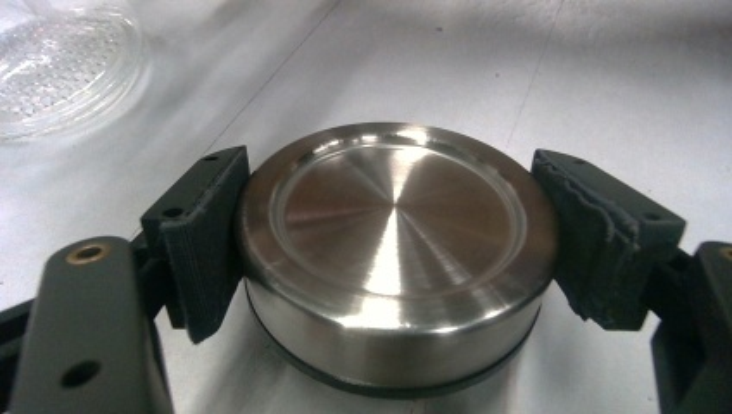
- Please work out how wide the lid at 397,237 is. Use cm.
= 6.6
